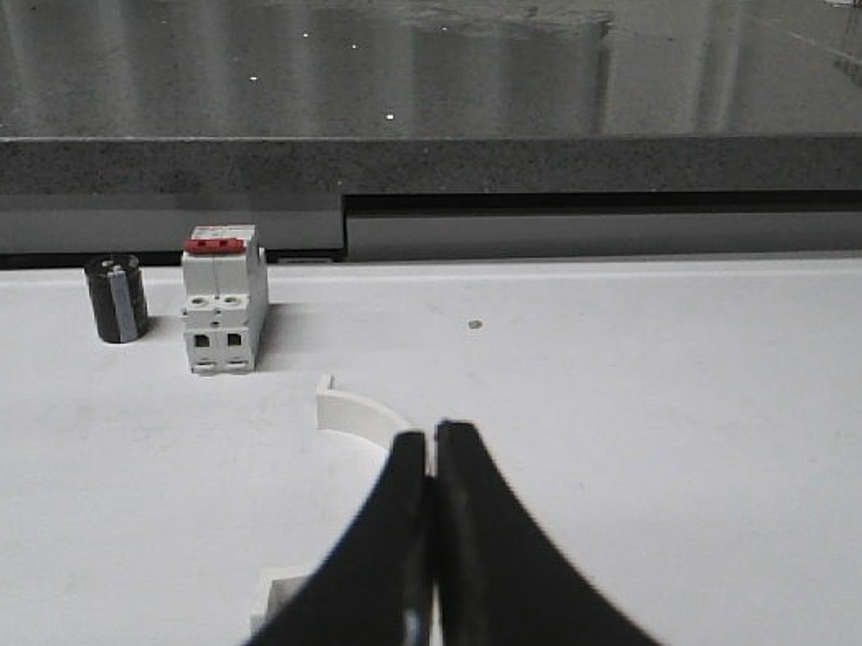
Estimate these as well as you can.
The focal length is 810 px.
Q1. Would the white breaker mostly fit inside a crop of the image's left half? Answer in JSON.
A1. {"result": "yes"}

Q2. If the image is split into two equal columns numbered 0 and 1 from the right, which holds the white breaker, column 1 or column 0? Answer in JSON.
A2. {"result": "column 1"}

